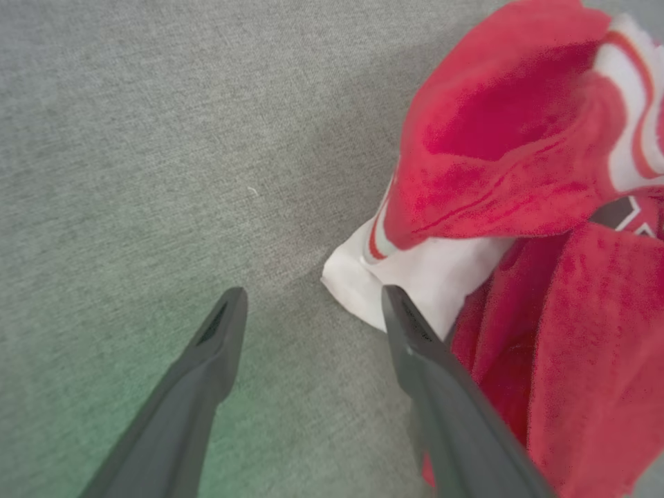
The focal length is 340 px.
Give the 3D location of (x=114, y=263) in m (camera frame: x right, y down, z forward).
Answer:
(-0.080, 0.005, 0.121)

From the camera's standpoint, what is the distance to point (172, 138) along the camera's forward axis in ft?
0.434

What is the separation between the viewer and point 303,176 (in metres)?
0.146

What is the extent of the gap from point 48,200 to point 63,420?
0.078 metres

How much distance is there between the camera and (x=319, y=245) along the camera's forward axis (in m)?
0.147

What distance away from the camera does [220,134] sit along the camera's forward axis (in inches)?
5.44

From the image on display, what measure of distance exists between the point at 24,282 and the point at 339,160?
12.8cm

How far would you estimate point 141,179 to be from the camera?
12.7cm

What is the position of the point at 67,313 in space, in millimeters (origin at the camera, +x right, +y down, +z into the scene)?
(-93, 23, 115)

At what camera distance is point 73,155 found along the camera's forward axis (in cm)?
12.1

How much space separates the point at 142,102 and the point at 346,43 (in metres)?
0.098

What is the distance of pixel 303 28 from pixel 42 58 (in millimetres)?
109

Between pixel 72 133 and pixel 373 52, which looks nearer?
pixel 72 133

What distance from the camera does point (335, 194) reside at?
0.488ft

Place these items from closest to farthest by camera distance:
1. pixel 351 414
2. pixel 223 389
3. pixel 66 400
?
pixel 223 389 → pixel 66 400 → pixel 351 414

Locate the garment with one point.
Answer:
(570, 310)

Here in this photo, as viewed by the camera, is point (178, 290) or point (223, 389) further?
point (178, 290)

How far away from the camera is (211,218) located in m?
0.133
